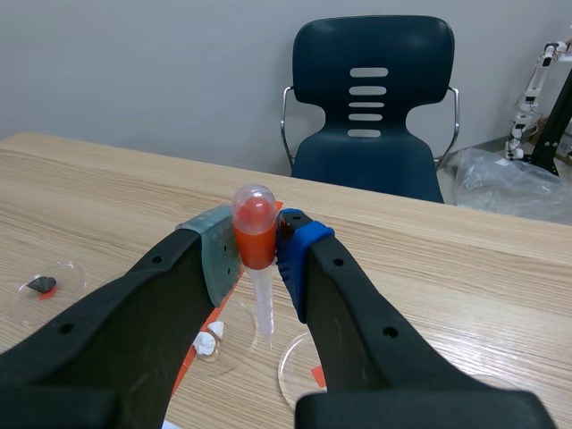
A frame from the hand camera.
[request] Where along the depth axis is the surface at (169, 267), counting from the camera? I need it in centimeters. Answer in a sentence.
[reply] The distance between the lens and the surface at (169, 267) is 7.9 centimeters.
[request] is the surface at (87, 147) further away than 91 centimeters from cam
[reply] Nope
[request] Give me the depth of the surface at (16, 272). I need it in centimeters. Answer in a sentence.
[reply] The range from the camera to the surface at (16, 272) is 48.3 centimeters.
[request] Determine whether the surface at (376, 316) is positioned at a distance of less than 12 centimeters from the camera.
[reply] Yep
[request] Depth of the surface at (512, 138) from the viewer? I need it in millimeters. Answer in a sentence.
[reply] The distance between the lens and the surface at (512, 138) is 1525 millimeters.
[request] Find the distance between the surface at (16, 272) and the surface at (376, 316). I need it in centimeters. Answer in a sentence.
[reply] A straight line from the surface at (16, 272) to the surface at (376, 316) would be 58.3 centimeters long.
